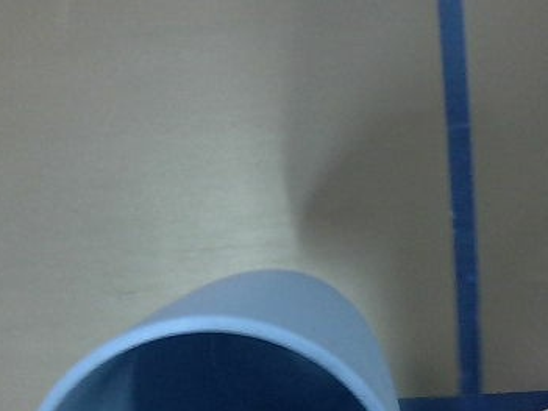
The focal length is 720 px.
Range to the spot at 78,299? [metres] 0.332 m
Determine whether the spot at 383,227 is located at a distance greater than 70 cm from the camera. nope
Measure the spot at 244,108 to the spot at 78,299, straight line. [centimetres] 11.4 cm
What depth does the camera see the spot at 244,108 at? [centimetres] 30.3 cm
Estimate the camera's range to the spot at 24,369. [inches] 13.5 in
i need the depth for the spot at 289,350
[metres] 0.253 m
